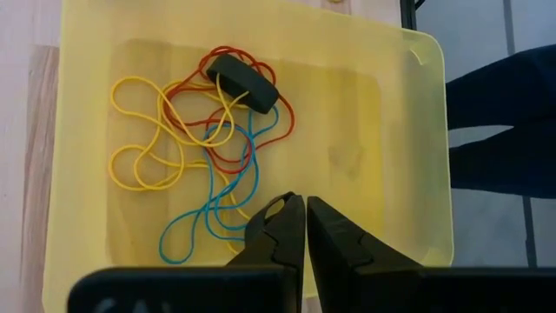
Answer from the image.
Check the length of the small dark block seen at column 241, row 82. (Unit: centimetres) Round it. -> approx. 5 cm
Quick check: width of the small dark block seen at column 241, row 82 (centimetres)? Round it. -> approx. 3 cm
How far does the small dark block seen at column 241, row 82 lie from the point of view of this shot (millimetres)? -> approx. 209 mm
